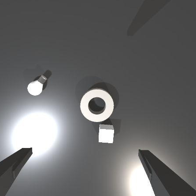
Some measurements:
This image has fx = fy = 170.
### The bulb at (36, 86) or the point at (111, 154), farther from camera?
point at (111, 154)

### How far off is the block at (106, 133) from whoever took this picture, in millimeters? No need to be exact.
308

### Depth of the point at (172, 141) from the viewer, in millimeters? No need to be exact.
339

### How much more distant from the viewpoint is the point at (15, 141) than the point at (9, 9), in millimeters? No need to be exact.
45

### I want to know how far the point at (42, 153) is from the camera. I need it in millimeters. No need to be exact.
342

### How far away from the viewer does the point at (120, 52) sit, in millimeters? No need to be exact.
307

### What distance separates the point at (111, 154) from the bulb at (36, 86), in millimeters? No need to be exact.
197

